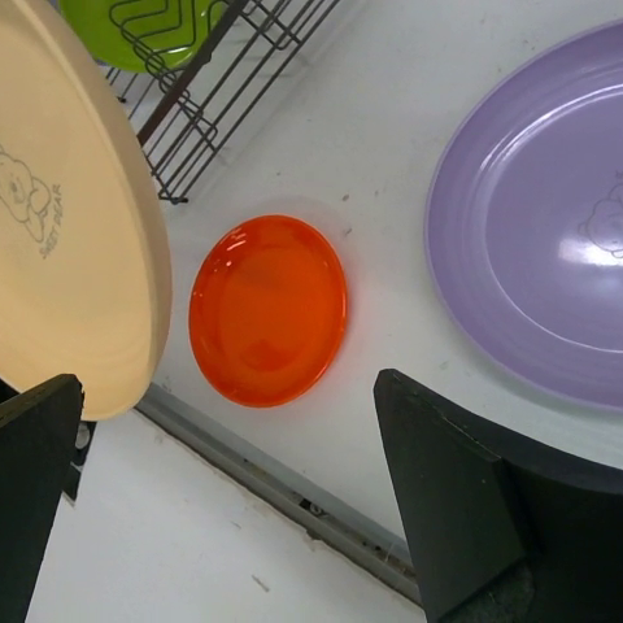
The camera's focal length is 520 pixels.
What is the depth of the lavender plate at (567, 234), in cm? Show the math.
Real size ≈ 17.9 cm
Edge pixels: (541, 55), (541, 388)
Size in the image = 388 − 55 = 333 px
Depth = focal length × real size ÷ size in the image = 520 × 17.9 ÷ 333 = 28.0 cm
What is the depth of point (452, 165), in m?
0.300
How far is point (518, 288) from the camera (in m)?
0.286
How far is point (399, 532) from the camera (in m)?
0.332
